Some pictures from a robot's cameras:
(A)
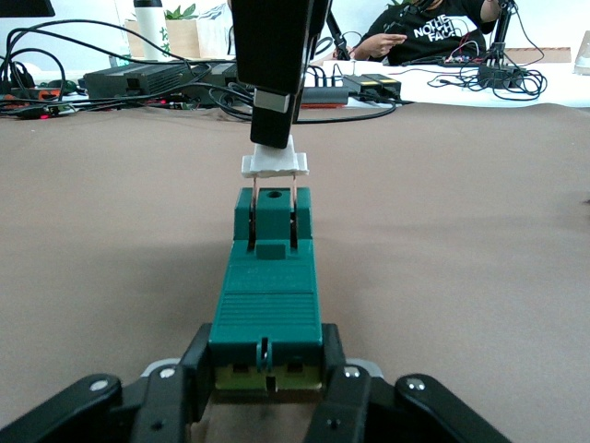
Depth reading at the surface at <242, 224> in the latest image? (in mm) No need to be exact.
Approx. 187 millimetres
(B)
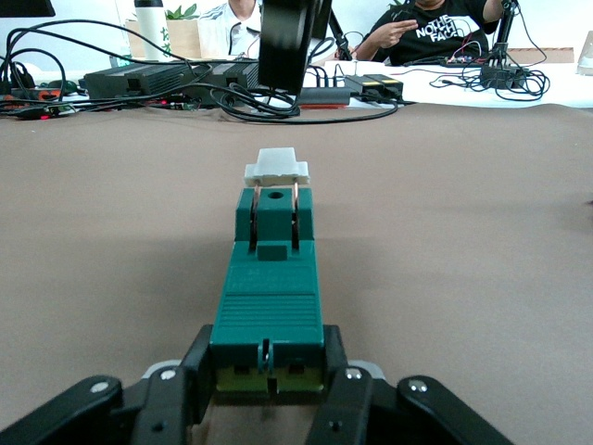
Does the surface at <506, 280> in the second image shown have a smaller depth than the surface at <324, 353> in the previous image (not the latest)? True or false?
False
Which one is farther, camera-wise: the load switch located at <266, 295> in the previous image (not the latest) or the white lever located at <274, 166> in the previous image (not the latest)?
The white lever
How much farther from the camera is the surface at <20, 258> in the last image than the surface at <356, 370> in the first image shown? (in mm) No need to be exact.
120 millimetres
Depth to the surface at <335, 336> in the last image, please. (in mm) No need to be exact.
Approx. 146 millimetres
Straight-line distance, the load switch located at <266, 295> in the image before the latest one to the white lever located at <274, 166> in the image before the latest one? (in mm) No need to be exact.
Approx. 81 millimetres
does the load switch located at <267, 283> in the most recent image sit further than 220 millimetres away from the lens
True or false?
False
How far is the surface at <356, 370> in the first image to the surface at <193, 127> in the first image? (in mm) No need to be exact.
Approx. 469 millimetres
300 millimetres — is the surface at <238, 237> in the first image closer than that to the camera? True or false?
True
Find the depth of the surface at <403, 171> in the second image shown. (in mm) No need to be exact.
Approx. 356 millimetres
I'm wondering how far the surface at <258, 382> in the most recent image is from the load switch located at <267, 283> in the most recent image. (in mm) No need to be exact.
Approx. 42 millimetres
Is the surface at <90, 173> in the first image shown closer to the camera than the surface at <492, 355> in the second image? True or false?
False
